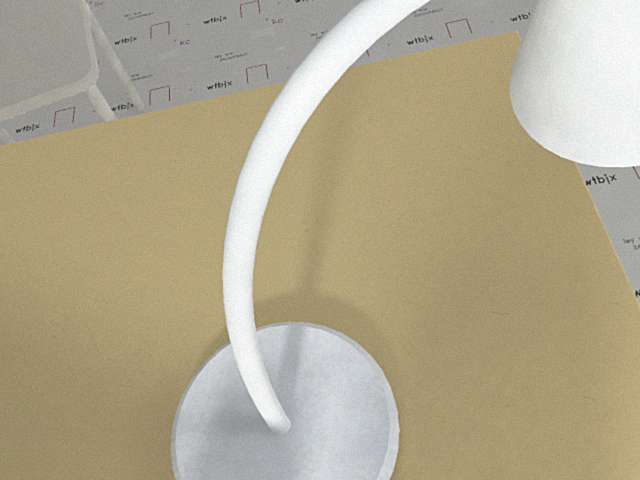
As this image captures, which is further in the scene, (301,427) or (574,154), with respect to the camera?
(301,427)

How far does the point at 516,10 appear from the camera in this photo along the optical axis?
6.230 ft

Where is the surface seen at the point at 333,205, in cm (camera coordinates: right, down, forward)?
(1.1, -2.8, 53.2)

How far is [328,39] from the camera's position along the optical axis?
21.0 cm

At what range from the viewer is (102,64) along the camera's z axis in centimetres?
208.8

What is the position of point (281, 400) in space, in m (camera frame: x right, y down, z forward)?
(-0.025, 0.105, 0.434)

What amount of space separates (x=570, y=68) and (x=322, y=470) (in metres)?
0.27

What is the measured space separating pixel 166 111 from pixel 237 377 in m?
0.29

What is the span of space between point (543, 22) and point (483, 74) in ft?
1.04

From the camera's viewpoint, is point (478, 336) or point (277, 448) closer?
point (277, 448)

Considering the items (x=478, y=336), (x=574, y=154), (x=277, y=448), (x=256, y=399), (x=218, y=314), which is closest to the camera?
(x=574, y=154)

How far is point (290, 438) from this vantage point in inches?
16.51

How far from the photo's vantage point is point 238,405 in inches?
17.20

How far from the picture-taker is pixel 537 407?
421 mm

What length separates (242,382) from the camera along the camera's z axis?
1.460 ft

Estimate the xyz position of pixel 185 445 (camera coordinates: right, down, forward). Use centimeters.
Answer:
(-8.7, 13.3, 42.9)

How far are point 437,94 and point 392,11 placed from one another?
382 millimetres

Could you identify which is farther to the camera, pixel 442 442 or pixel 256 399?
pixel 442 442

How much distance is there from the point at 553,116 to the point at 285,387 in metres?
0.25

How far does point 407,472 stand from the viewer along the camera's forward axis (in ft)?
1.36

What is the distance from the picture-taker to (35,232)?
1.872 ft

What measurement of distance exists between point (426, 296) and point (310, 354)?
95 mm

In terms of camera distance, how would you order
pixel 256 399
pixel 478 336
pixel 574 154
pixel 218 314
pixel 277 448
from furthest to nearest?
pixel 218 314 > pixel 478 336 > pixel 277 448 > pixel 256 399 > pixel 574 154
